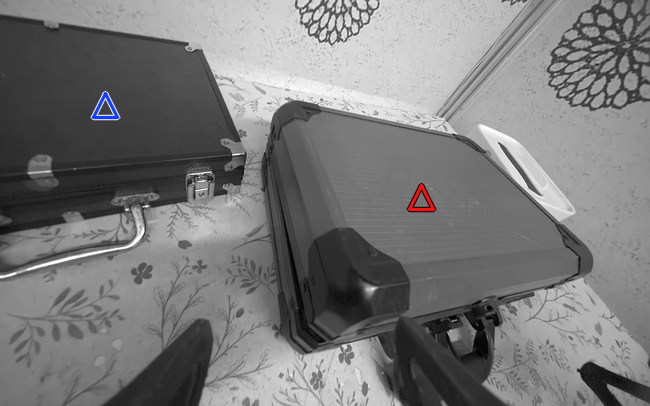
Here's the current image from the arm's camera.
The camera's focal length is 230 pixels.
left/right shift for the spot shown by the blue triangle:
18.4 cm to the left.
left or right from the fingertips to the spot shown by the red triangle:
Right.
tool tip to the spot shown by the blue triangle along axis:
15.8 cm.
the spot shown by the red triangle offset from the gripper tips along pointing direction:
12.3 cm.
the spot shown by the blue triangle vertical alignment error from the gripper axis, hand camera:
6.8 cm up.
